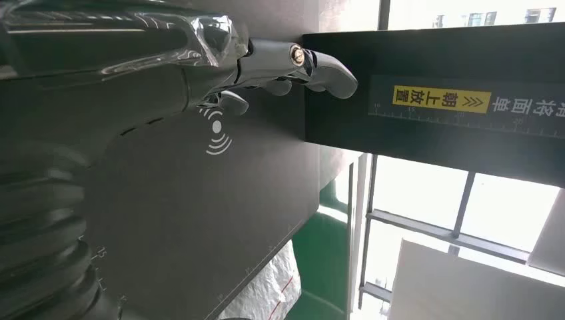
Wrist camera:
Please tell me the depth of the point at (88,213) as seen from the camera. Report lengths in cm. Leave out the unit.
18
